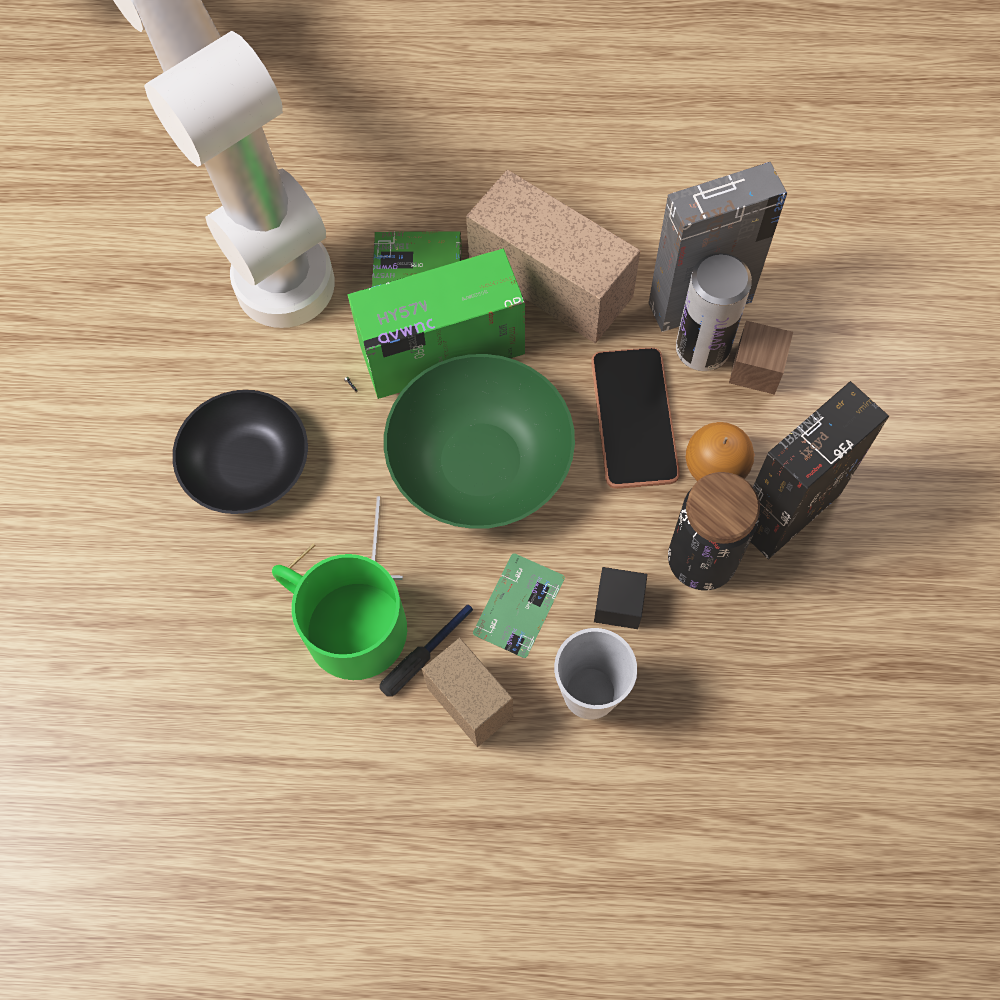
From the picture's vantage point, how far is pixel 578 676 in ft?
3.697

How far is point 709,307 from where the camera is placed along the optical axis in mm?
1127

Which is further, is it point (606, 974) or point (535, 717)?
point (535, 717)

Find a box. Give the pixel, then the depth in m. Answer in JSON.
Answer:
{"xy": [714, 228], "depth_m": 1.107}

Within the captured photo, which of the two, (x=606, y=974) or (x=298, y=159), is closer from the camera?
(x=606, y=974)

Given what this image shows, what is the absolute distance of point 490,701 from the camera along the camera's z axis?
1.049 m

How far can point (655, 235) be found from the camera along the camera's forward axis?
4.259ft

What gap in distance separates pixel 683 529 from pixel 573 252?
29.8 cm

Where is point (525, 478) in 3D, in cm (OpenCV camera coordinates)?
(2.4, -2.0, 119.6)

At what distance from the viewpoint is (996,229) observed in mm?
1294

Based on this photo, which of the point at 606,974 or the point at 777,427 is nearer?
the point at 606,974

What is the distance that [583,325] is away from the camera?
1237 mm

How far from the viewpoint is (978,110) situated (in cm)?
134.9

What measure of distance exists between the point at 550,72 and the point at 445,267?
33.8cm

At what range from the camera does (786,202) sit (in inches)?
51.59

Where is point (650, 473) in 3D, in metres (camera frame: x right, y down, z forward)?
(0.141, -0.025, 1.193)

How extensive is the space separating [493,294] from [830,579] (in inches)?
15.81

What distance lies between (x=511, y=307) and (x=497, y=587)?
0.255m
